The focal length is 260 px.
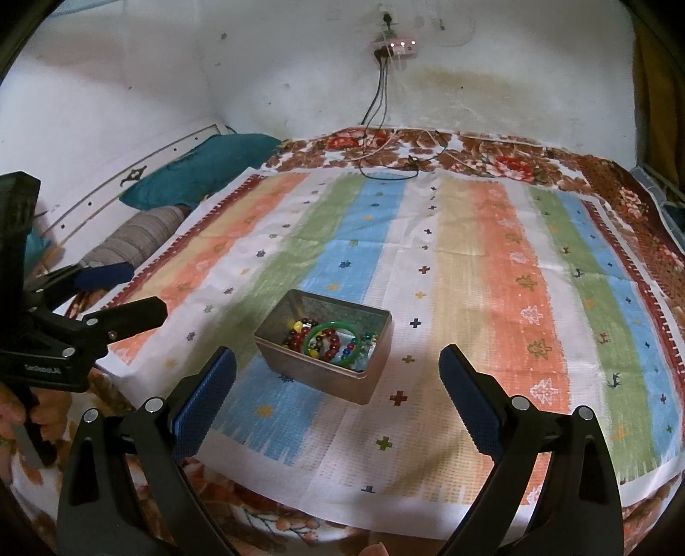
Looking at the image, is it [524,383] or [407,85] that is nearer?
[524,383]

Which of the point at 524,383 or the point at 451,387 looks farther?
the point at 524,383

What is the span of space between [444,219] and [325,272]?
0.29m

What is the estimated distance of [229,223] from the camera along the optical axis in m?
0.68

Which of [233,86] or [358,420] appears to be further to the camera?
[233,86]

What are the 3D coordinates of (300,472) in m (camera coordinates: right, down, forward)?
(-0.041, 0.192, 0.208)

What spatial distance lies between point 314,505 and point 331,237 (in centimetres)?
47.8

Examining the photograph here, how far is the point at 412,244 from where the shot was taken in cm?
48.4

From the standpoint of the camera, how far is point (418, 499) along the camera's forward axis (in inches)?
6.85

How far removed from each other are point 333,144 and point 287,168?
0.23 meters

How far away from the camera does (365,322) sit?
1.062 feet

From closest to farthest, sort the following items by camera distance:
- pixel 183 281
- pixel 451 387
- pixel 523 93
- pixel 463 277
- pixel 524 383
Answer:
pixel 451 387, pixel 524 383, pixel 463 277, pixel 183 281, pixel 523 93

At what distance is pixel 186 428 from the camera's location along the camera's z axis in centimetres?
6.4

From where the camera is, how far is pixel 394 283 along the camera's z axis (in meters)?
0.42

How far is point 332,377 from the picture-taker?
0.850 ft

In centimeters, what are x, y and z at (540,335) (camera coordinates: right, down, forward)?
(28.9, 8.1, 29.7)

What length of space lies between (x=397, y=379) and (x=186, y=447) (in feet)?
0.87

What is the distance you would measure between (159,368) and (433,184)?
30.26 inches

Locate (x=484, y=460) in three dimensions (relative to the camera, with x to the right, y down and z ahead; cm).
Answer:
(14.6, 18.5, 19.3)

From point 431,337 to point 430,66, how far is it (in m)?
1.00

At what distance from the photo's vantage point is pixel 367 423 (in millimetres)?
253

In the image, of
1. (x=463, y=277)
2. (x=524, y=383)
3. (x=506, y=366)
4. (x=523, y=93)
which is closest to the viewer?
(x=524, y=383)

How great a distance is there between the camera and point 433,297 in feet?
1.25
